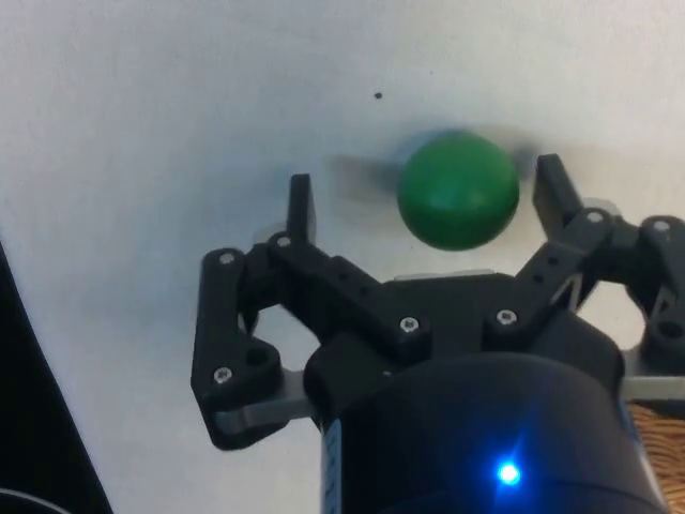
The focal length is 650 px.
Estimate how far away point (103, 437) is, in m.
0.435
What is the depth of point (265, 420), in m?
0.146
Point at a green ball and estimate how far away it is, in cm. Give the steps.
Location: (457, 195)
Endpoints: (398, 192), (518, 192)
Apparent size = 518 - 398 = 120 px
Actual size ≈ 4.3 cm
Distance from the camera = focal length * actual size / apparent size = 650 * 4.3 / 120 = 23.3 cm
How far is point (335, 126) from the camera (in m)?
0.253
